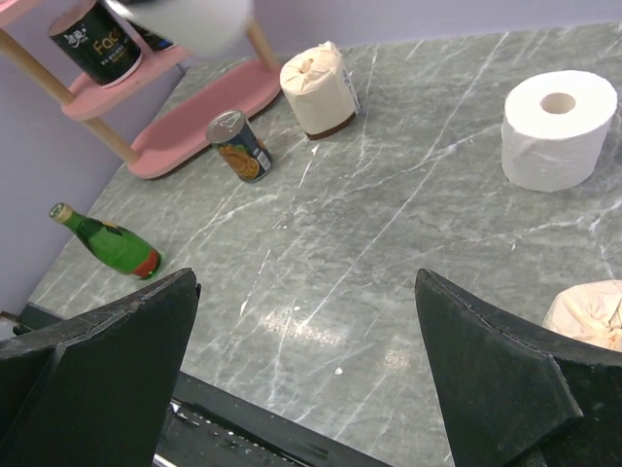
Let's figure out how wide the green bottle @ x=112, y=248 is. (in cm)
5.8
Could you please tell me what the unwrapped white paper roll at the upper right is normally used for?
Wiping and personal hygiene
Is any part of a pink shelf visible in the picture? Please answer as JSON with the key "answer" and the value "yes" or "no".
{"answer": "yes"}
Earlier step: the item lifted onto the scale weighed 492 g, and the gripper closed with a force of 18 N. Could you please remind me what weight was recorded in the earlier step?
The recorded weight was 492 g.
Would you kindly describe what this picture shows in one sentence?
A dark two-fingered gripper is above a grey marble-patterned surface with paper rolls, a can, a green bottle and a pink shelf holding dark cans.
